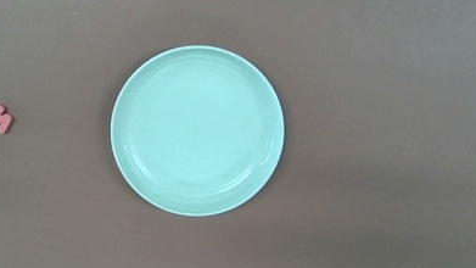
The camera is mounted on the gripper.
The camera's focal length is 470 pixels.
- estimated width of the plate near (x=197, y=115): 196 mm
